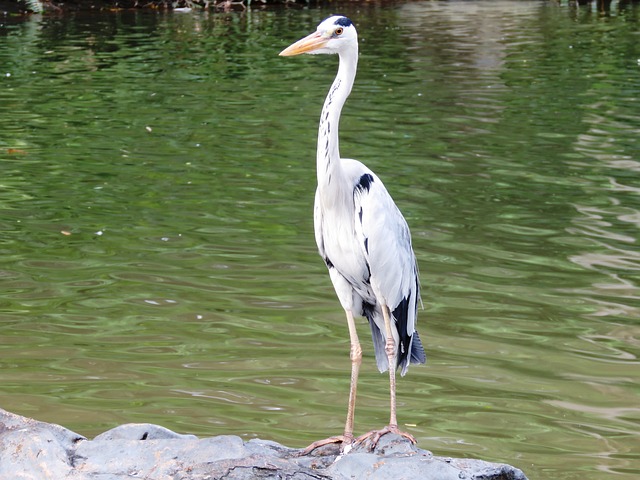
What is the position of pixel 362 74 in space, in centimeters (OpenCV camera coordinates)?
(70, -274, 3412)

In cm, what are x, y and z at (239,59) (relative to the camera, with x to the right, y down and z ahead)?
(-148, -332, 3794)

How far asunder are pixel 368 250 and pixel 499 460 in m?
1.46

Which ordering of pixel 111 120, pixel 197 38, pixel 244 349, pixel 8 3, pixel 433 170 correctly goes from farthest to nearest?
pixel 8 3
pixel 197 38
pixel 111 120
pixel 433 170
pixel 244 349

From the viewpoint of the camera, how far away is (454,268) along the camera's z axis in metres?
15.3

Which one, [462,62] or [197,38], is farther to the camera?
[197,38]

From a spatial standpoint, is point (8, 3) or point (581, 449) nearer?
point (581, 449)

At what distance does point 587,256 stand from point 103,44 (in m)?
27.7

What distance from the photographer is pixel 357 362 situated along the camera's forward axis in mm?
9961

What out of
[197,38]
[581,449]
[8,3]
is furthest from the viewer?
[8,3]

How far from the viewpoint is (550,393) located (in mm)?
11531

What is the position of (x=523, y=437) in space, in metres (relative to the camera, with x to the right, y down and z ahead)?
(1.05, 1.02, 10.60)

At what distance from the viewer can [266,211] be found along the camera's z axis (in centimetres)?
1808

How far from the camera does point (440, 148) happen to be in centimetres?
2273

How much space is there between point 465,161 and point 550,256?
18.9 ft

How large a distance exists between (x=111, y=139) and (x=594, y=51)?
53.1 feet

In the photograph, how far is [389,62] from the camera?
121 ft

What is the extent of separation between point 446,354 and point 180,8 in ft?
163

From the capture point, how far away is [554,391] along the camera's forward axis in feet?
38.0

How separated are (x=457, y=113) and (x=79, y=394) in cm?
1576

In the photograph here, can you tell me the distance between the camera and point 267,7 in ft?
205

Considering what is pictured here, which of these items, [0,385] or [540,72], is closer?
[0,385]

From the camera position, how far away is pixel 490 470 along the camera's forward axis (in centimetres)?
793
